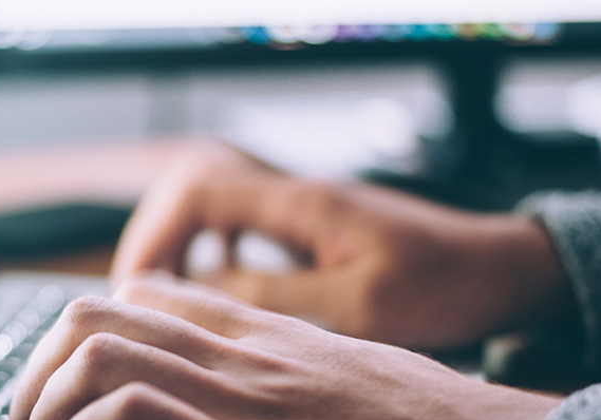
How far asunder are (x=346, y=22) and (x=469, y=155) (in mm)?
185

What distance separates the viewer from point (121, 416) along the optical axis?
0.28 metres

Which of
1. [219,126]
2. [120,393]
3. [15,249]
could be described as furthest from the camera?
[219,126]

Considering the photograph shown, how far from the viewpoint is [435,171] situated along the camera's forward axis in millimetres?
817

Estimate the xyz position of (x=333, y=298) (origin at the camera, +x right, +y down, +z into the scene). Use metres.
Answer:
(0.02, 0.06, 0.51)

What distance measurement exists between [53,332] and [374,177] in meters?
0.45

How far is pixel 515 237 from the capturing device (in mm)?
548

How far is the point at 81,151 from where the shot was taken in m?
1.03

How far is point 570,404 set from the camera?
0.32 meters

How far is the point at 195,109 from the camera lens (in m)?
1.25

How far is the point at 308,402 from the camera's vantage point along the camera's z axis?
1.05 feet

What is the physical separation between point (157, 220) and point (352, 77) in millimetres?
804

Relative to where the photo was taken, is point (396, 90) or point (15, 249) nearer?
point (15, 249)

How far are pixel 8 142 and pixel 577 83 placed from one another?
2.95 feet

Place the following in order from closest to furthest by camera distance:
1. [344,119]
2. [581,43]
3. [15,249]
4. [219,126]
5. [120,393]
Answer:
[120,393], [15,249], [581,43], [344,119], [219,126]

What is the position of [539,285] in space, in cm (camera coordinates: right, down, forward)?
(15, 5, 53)

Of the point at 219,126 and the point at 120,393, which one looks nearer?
the point at 120,393

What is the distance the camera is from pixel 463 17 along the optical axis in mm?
779

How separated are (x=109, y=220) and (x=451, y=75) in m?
0.39

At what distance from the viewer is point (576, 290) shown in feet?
1.66

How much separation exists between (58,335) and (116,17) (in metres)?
0.47

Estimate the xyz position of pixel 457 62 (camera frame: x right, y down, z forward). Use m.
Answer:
(0.15, -0.14, 0.80)

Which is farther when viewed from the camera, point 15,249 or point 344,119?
point 344,119
